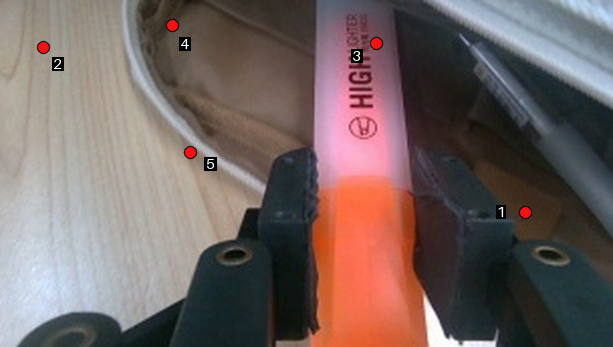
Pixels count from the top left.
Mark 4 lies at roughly 6.2 inches from the camera.
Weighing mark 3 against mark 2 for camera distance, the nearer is mark 3.
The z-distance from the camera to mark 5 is 5.9 inches.
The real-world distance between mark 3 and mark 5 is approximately 3.0 inches.
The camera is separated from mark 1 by 4.8 inches.
